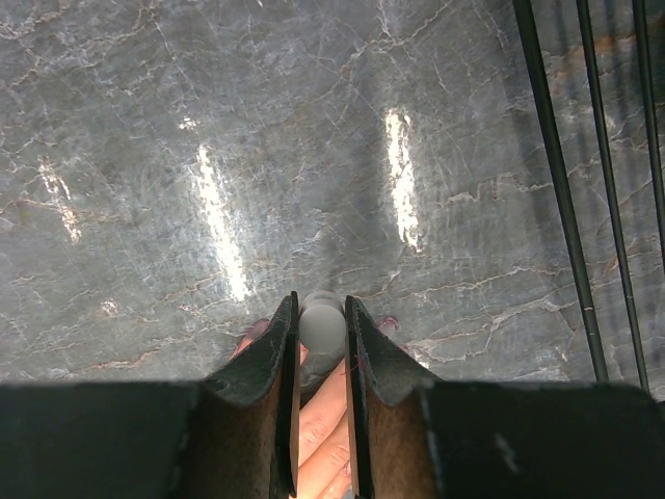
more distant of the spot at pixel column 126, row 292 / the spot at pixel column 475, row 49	The spot at pixel column 126, row 292.
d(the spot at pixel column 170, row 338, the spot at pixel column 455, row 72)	17.2 centimeters.
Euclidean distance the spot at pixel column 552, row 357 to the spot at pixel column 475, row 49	14.6 centimeters.
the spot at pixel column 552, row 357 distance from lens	19.6 centimeters.
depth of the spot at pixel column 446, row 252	17.7 centimeters.
